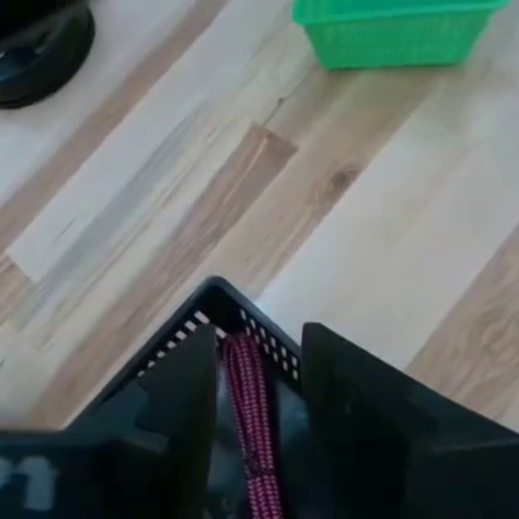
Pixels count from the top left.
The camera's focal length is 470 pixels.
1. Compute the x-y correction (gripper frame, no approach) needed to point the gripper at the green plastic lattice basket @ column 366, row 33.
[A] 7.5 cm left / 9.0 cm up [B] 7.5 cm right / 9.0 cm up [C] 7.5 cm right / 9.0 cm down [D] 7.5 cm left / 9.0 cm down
B
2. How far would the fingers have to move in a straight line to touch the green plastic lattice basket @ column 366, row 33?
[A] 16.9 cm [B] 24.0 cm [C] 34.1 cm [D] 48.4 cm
B
